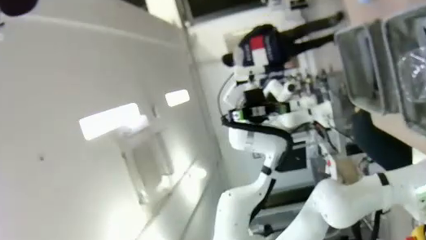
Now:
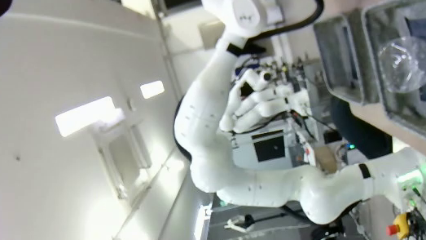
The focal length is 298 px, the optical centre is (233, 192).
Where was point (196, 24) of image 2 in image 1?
[222, 34]
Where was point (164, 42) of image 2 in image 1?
[189, 50]
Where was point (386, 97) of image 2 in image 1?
[405, 107]
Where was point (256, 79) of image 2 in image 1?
[280, 90]
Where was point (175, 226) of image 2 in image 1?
[195, 233]
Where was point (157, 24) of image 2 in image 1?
[183, 33]
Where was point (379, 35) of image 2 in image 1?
[399, 45]
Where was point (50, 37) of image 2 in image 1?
[76, 41]
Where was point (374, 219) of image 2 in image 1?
[393, 232]
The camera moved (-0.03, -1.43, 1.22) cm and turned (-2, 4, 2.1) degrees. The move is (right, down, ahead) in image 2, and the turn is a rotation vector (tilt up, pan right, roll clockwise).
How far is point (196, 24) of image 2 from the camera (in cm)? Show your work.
In image 1: (222, 34)
Lens distortion: too large to triangulate
Depth by eye ≈ 519.8 cm
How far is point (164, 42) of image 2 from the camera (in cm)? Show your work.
In image 1: (189, 50)
Lens distortion: too large to triangulate
Depth by eye ≈ 539.4 cm
